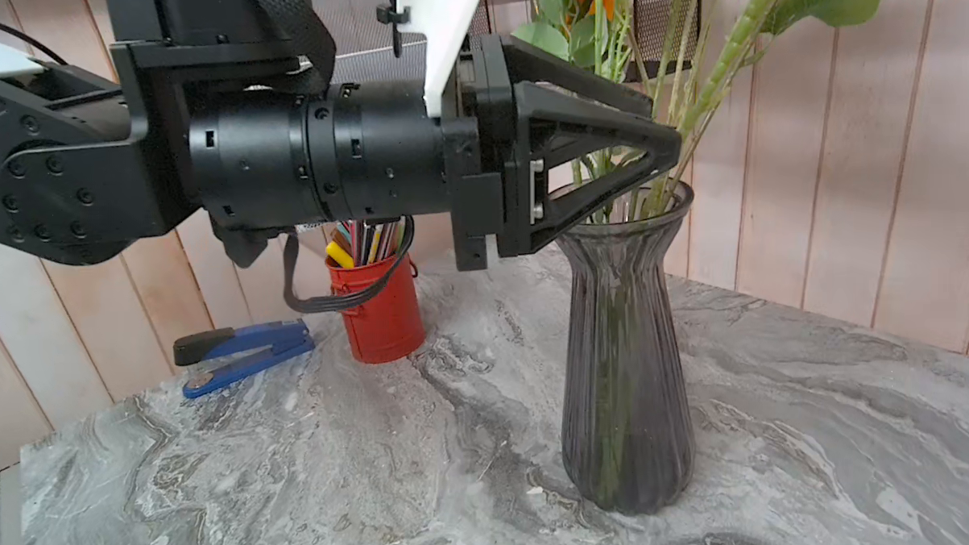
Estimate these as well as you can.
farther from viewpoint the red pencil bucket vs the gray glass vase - The red pencil bucket
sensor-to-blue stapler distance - 67.4 cm
